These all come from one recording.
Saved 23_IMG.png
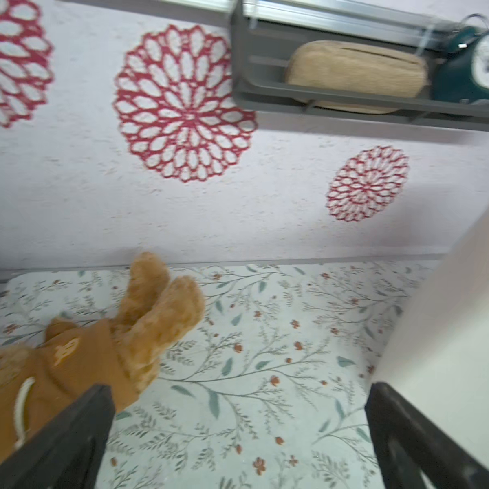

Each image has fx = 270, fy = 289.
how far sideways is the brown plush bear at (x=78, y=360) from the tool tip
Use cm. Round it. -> left: 20
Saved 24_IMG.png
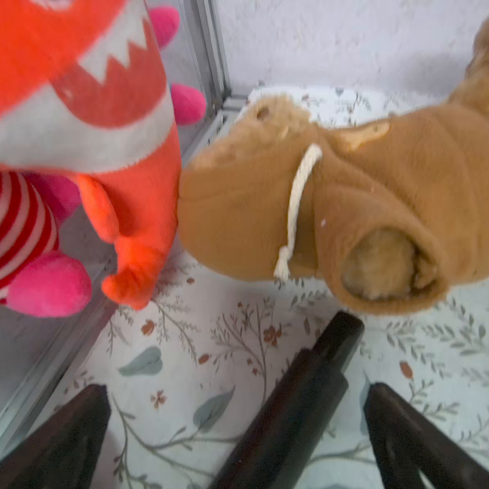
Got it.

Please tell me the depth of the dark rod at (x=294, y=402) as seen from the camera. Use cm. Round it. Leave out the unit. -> 13
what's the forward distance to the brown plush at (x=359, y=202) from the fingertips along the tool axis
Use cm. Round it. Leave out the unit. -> 4
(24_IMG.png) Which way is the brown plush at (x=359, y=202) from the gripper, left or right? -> right
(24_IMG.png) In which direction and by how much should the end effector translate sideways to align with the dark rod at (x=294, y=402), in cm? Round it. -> right: 2
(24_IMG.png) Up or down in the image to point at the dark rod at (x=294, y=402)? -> down
